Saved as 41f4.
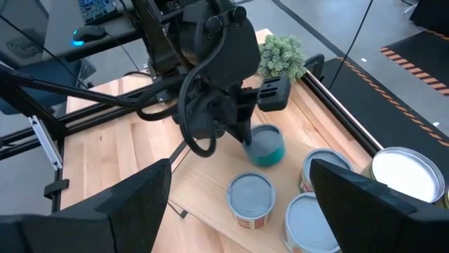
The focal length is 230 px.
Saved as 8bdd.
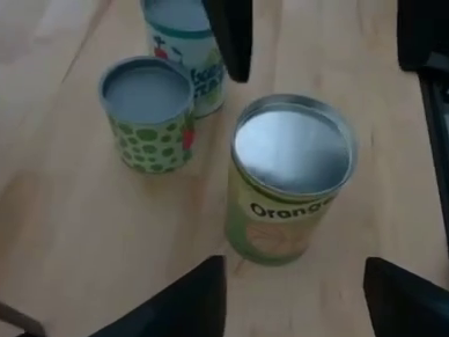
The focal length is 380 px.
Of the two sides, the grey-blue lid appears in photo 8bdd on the left.
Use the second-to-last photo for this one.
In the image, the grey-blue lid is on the right.
